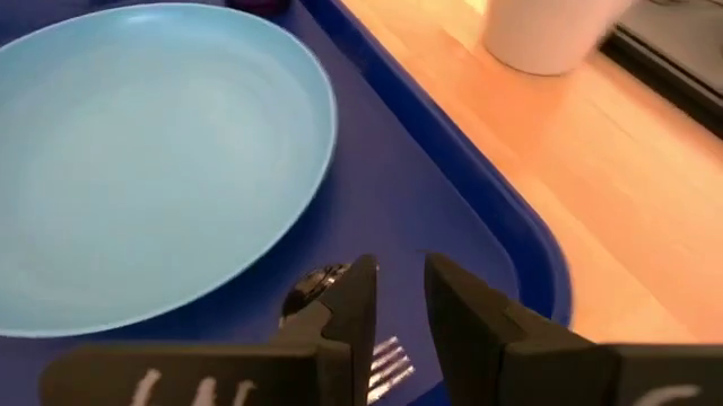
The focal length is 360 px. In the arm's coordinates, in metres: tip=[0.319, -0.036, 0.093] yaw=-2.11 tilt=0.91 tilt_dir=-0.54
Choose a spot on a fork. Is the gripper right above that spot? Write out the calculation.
Fork: pixel (392, 368)
Where the gripper would land: (381, 336)
Gap right in the picture ≈ 0.006 m
Gap up in the picture ≈ -0.016 m
Picture right, in the arm's axes = (cos(yaw), sin(yaw)) = (cos(-2.11), sin(-2.11)) = (-0.513, -0.858)
Picture up, in the arm's axes = (-sin(yaw), cos(yaw)) = (0.858, -0.513)
Move = gap right × picture right + gap up × picture up = 0.006 × (-0.513, -0.858) + (-0.016) × (0.858, -0.513) = (-0.017, 0.003) m
New position = tip + move = (0.319, -0.036) + (-0.017, 0.003) = (0.302, -0.033) m
Length of the move = √((-0.017)² + 0.003²) = 0.017 m
Lined up (within 0.02 m)? 0.017 < 0.02, so yes
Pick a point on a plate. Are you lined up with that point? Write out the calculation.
Plate: pixel (170, 107)
Where the gripper would land: (381, 336)
Gap right in the picture ≈ -0.154 m
Gap up in the picture ≈ 0.157 m
Picture right, in the arm's axes = (cos(yaw), sin(yaw)) = (cos(-2.11), sin(-2.11)) = (-0.513, -0.858)
Picture up, in the arm's axes = (-sin(yaw), cos(yaw)) = (0.858, -0.513)
Move = gap right × picture right + gap up × picture up = -0.154 × (-0.513, -0.858) + 0.157 × (0.858, -0.513) = (0.214, 0.052) m
New position = tip + move = (0.319, -0.036) + (0.214, 0.052) = (0.533, 0.016) m
Length of the move = √(0.214² + 0.052²) = 0.220 m
Lined up (within 0.02 m)? 0.220 ≥ 0.02, so no
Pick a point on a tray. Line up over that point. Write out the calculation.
Tray: pixel (415, 196)
Where the gripper would land: (381, 336)
Gap right in the picture ≈ 0.025 m
Gap up in the picture ≈ 0.091 m
Picture right, in the arm's axes = (cos(yaw), sin(yaw)) = (cos(-2.11), sin(-2.11)) = (-0.513, -0.858)
Picture up, in the arm's axes = (-sin(yaw), cos(yaw)) = (0.858, -0.513)
Move = gap right × picture right + gap up × picture up = 0.025 × (-0.513, -0.858) + 0.091 × (0.858, -0.513) = (0.065, -0.068) m
New position = tip + move = (0.319, -0.036) + (0.065, -0.068) = (0.384, -0.104) m
Length of the move = √(0.065² + (-0.068)²) = 0.094 m
Lined up already (within 0.02 m)? 0.094 ≥ 0.02, so no
